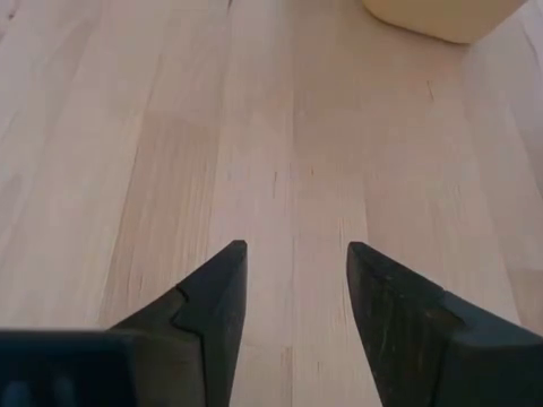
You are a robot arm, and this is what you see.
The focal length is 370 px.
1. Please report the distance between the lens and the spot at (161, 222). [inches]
7.5 in
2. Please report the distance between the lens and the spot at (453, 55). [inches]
12.5 in
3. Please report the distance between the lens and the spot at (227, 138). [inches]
8.9 in
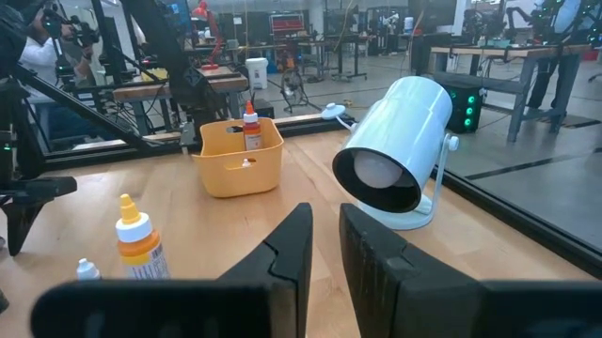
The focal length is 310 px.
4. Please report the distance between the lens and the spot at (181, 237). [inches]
15.4 in
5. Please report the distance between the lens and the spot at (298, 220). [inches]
3.4 in
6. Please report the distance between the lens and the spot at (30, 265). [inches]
14.0 in
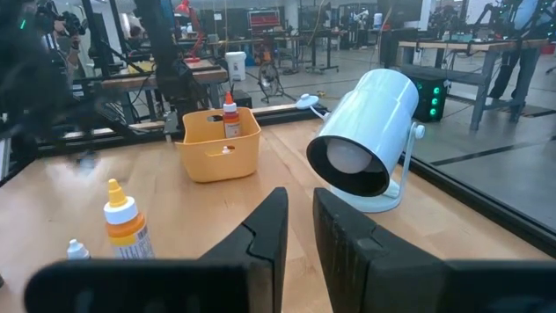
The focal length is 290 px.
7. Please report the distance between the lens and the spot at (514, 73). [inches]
117.0 in
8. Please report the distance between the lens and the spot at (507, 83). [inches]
114.7 in
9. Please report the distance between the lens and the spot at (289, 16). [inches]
154.1 in
